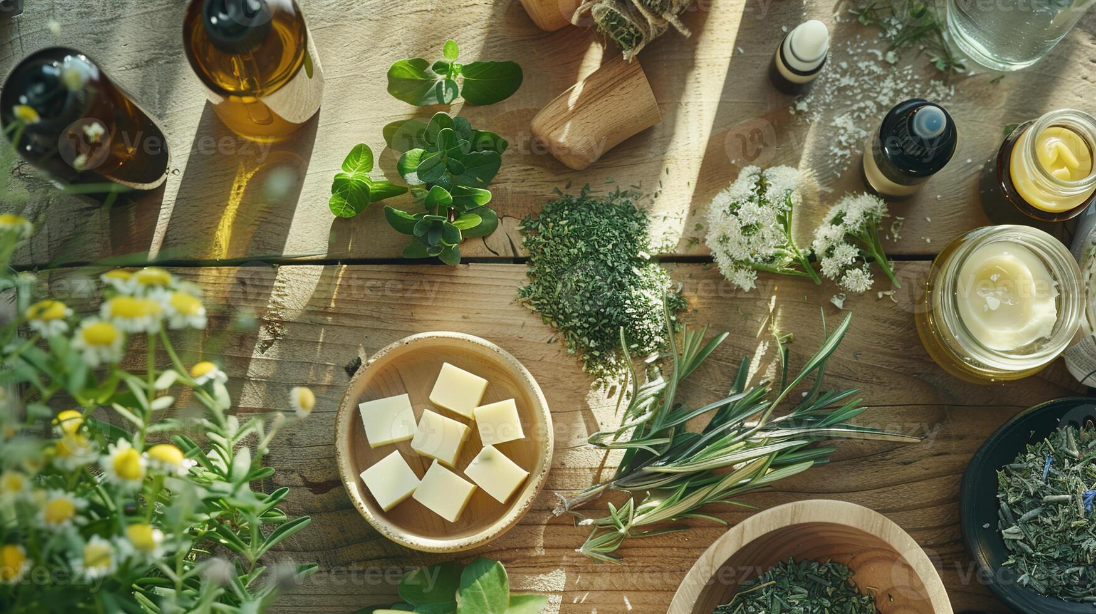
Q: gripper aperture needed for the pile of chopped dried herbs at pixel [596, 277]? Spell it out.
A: seven centimetres
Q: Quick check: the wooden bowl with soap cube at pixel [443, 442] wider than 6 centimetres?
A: yes
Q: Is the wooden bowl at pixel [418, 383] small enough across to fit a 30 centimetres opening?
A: yes
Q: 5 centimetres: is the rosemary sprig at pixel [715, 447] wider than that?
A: yes
